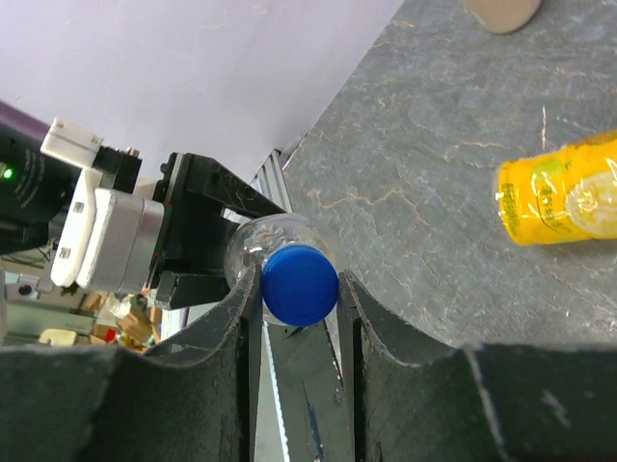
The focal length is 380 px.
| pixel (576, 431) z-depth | 3 cm. |
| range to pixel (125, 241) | 15 cm. |
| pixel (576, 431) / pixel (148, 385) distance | 4 cm. |
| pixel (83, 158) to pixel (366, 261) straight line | 35 cm. |
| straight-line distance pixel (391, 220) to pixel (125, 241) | 34 cm. |
